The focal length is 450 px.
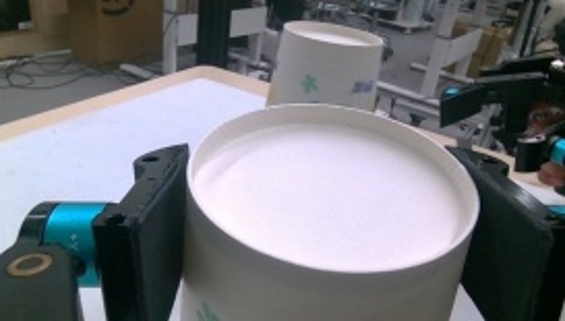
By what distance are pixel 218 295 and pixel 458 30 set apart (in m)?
3.143

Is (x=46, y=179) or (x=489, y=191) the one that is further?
(x=46, y=179)

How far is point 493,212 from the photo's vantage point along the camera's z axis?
8.3 centimetres

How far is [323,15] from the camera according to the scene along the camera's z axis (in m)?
3.800

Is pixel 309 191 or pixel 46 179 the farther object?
pixel 46 179

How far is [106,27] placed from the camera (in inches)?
94.66

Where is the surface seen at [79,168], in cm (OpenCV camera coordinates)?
(-18.7, 0.8, 41.1)

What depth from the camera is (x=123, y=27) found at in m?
2.470

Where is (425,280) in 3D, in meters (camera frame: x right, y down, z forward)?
(0.021, 0.017, 0.065)

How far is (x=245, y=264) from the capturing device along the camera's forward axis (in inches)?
2.54

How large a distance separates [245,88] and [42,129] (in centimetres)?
32.2

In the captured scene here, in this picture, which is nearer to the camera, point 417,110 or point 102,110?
point 102,110

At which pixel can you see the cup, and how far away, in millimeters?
(323, 195), 80 millimeters

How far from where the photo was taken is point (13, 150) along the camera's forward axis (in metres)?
0.422

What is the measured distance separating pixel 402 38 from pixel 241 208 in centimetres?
429.2

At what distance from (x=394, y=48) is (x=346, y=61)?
12.628ft

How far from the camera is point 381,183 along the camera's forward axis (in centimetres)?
8.5

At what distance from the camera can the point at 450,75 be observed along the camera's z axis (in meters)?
3.248
